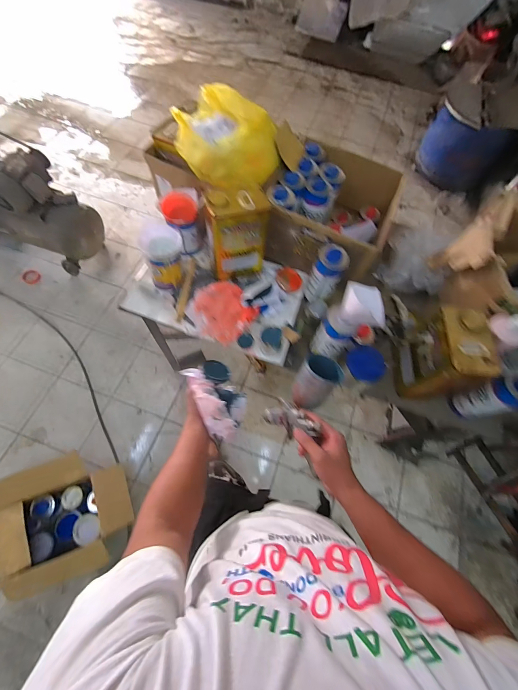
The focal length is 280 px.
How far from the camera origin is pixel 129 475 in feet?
4.179

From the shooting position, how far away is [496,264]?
68.5 centimetres

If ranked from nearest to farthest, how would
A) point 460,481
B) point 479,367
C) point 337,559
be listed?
point 337,559 < point 479,367 < point 460,481

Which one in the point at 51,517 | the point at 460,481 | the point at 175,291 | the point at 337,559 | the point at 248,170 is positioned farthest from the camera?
the point at 460,481

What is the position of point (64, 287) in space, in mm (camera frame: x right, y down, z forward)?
(-1141, -338, 1656)

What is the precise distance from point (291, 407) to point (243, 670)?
36.6 cm

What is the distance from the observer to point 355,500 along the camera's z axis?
433 millimetres

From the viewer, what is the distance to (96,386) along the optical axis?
141.9 cm

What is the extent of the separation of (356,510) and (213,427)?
29.7cm

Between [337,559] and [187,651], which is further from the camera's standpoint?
[337,559]

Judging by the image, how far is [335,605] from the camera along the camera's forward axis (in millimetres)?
264

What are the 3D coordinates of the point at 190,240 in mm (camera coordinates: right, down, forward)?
(-224, -345, 927)

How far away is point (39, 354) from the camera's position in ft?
4.824

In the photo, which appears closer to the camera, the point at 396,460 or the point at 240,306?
the point at 240,306

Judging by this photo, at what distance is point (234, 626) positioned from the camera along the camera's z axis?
0.228 m

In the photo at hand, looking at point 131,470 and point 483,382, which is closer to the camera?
point 483,382

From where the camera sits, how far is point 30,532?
1005mm

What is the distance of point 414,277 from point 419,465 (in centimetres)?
109.7

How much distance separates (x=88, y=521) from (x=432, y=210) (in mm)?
2951

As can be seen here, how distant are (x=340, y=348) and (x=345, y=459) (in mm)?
342

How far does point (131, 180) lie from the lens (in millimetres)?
2158

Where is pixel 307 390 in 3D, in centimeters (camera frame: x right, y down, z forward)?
(9.4, 8.9, 55.1)

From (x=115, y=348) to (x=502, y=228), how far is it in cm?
164.1
